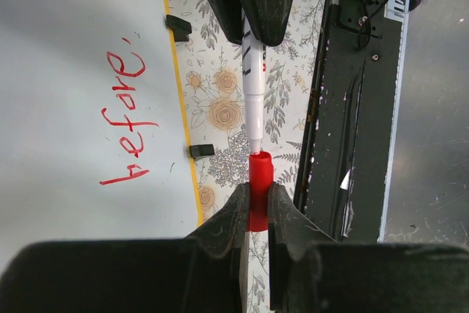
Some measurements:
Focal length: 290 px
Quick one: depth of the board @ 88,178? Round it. 22 cm
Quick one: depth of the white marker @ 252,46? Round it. 12 cm
